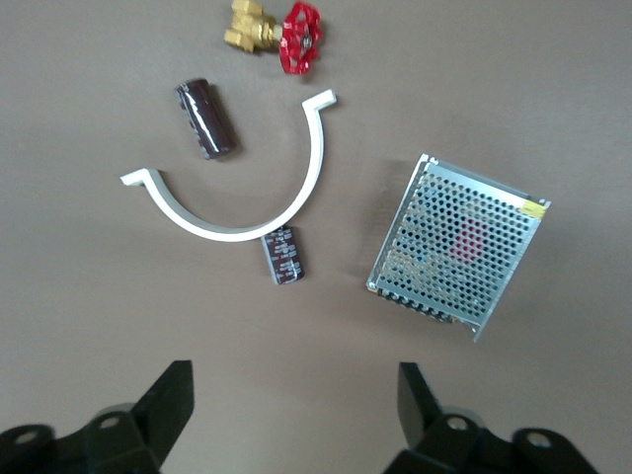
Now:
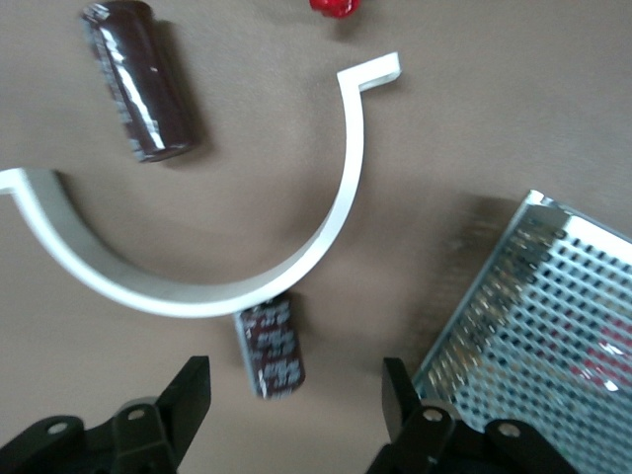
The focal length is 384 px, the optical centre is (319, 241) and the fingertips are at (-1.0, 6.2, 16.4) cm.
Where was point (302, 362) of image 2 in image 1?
[301, 264]
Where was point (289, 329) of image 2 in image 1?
[292, 243]
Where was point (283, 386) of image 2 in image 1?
[291, 275]
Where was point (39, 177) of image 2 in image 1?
[153, 173]
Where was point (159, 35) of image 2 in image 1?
[211, 92]
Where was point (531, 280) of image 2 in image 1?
[427, 205]
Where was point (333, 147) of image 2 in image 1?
[307, 142]
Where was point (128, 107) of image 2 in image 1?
[199, 131]
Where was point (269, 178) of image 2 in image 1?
[273, 163]
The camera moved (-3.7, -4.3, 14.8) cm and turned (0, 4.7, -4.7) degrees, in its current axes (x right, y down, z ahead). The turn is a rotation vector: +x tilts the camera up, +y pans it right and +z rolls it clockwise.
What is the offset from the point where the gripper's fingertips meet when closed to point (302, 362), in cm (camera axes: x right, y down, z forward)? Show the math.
Same point in image 1: (301, 264)
Lens distortion: small
With the camera's turn undone = (301, 264) rotated by (0, -4.7, 4.7) degrees = (267, 261)
Disparity in y = 261 - 362 = -101 px
Pixels from centre = 261 - 241 = 20 px
Depth = (focal length * move down - pixels from centre * move ahead) / disparity = (384 * (-4.3) - 20 * 14.8) / (-101) = (-1651.2 - 296) / (-101) = -1947.2 / (-101) = 19.3 cm
Right of the camera = (x - centre x) * depth / focal length = (302 - 319) * 19.3 / 384 = -0.9 cm
Down from the camera = (y - centre y) * depth / focal length = (362 - 241) * 19.3 / 384 = 6.1 cm
From the fingertips = (right, down, depth) - fingertips = (-0.9, 6.1, 19.3) - (-1.0, 6.2, 16.4) = (0.1, -0.1, 2.9) cm
Between the fingers? no
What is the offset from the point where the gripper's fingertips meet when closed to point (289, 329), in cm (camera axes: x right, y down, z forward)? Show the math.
Same point in image 1: (292, 243)
Lens distortion: small
With the camera's turn undone = (292, 243) rotated by (0, -4.7, 4.7) degrees = (260, 239)
Disparity in y = 239 - 329 = -90 px
Pixels from centre = 239 - 241 = -2 px
Depth = (focal length * move down - pixels from centre * move ahead) / disparity = (384 * (-4.3) - (-2) * 14.8) / (-90) = (-1651.2 - (-29.6)) / (-90) = -1621.6 / (-90) = 18.0 cm
Right of the camera = (x - centre x) * depth / focal length = (289 - 319) * 18.0 / 384 = -1.4 cm
Down from the camera = (y - centre y) * depth / focal length = (329 - 241) * 18.0 / 384 = 4.1 cm
From the fingertips = (right, down, depth) - fingertips = (-1.4, 4.1, 18.0) - (-1.0, 6.2, 16.4) = (-0.4, -2.1, 1.6) cm
Between the fingers? no
